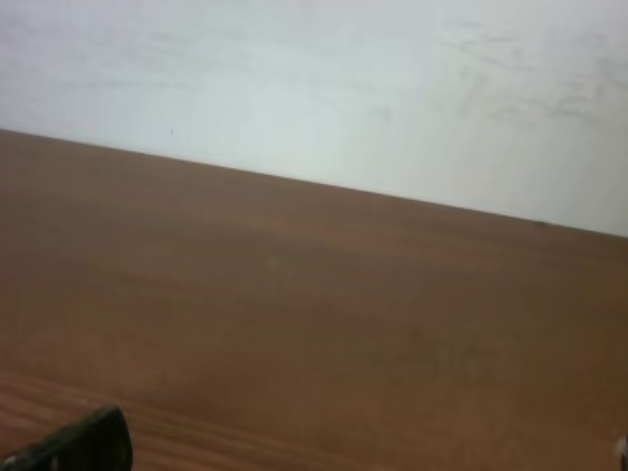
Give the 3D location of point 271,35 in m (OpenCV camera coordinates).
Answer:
(-0.045, -0.223, 0.581)

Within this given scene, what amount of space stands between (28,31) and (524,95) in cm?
59.0

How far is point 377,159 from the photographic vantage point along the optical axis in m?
0.612

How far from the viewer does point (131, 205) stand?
55.9 cm

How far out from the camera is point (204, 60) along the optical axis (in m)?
0.616

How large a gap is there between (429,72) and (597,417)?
38.8 centimetres

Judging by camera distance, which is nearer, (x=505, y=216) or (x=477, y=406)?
(x=477, y=406)

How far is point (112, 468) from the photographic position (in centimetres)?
9.2

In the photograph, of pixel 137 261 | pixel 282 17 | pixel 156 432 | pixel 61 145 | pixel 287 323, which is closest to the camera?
pixel 156 432

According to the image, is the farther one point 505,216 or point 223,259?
point 505,216

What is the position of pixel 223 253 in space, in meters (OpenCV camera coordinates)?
(-0.082, 0.017, 0.484)

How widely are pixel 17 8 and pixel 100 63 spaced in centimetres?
10.8

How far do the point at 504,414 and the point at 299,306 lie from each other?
179 millimetres

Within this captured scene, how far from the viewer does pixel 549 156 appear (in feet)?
1.821

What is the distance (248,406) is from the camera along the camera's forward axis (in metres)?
0.321

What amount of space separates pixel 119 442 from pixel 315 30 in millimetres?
541

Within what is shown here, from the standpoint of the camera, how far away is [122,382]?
0.336m

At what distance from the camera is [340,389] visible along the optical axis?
1.105 feet

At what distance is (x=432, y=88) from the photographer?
1.831 feet

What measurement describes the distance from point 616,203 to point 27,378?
0.591m

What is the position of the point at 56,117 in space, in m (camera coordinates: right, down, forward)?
(-0.329, -0.151, 0.705)

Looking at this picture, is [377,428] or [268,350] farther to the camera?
[268,350]

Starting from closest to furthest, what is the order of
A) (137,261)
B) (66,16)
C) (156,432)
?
(156,432) → (137,261) → (66,16)
